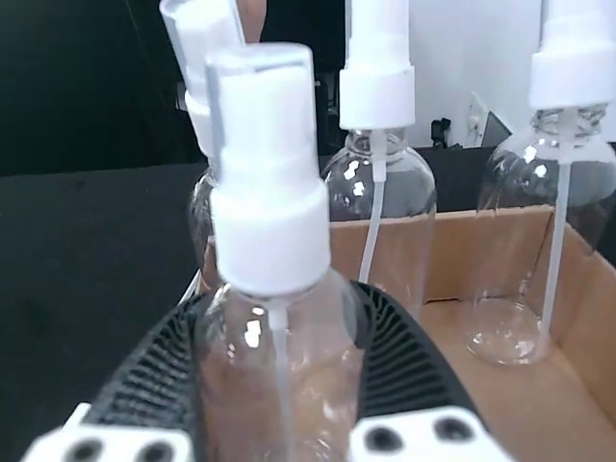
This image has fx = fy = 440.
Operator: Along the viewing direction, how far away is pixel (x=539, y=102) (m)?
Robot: 0.140 m
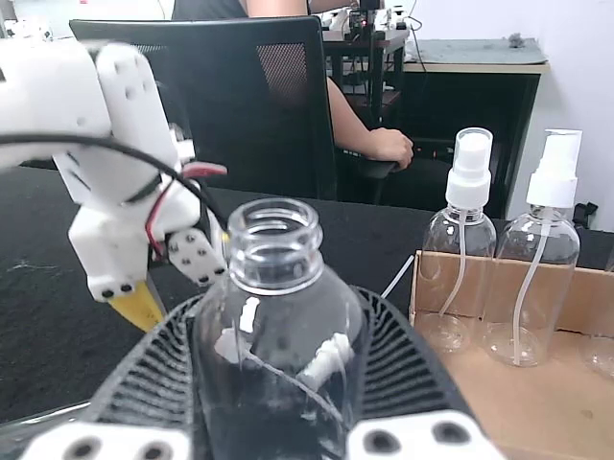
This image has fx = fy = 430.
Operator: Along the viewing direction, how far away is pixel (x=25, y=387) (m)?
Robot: 0.308 m
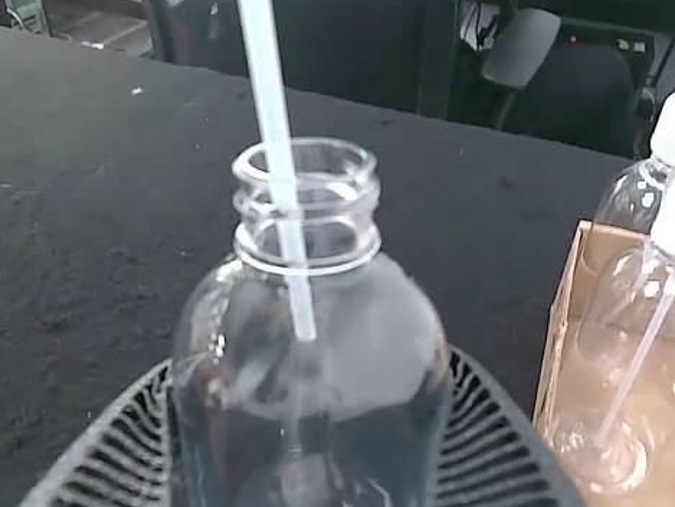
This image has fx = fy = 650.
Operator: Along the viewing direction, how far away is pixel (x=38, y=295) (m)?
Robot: 0.349 m
